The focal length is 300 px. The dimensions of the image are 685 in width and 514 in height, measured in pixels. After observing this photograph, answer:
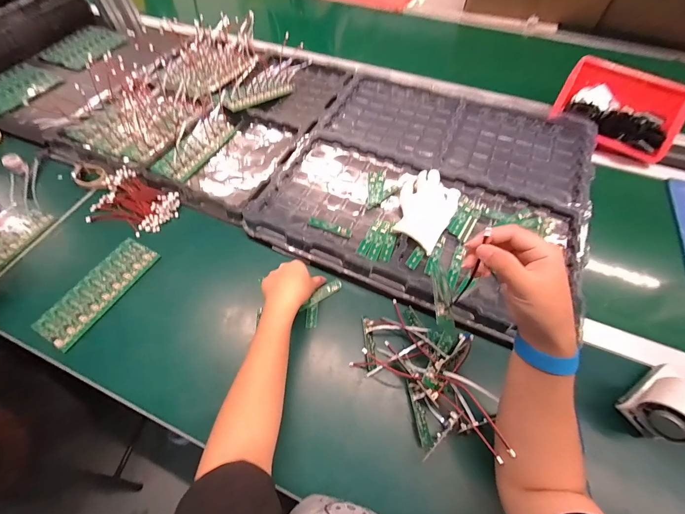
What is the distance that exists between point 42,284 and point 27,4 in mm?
909

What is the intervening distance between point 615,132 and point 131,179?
42.03 inches

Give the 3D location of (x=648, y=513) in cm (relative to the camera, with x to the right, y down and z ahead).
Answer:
(38.9, 32.6, 38.4)

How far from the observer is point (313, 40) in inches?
53.06

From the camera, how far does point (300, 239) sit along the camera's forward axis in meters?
0.513

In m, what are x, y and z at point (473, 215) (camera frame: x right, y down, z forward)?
(0.242, -0.077, 0.555)

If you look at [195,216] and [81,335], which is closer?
[81,335]

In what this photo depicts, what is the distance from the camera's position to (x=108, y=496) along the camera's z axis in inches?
34.98

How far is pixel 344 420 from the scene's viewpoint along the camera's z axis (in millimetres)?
426

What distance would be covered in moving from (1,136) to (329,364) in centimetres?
94.0

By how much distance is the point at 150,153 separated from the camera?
64.4 cm

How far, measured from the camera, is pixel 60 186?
63.7cm

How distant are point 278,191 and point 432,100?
0.447 m

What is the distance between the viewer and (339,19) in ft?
4.398

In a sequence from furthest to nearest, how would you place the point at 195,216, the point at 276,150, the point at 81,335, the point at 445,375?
1. the point at 276,150
2. the point at 195,216
3. the point at 81,335
4. the point at 445,375

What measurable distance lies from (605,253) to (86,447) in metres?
1.884

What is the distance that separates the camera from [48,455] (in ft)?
2.556

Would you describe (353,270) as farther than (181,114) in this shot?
No

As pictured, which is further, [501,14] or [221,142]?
[501,14]

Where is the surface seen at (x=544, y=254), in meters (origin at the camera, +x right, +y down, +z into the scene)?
(0.175, -0.002, 0.262)

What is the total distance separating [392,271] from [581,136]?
543 mm

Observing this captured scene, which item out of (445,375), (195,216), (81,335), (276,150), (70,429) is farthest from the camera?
(70,429)

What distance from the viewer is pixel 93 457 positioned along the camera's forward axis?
85.0 centimetres
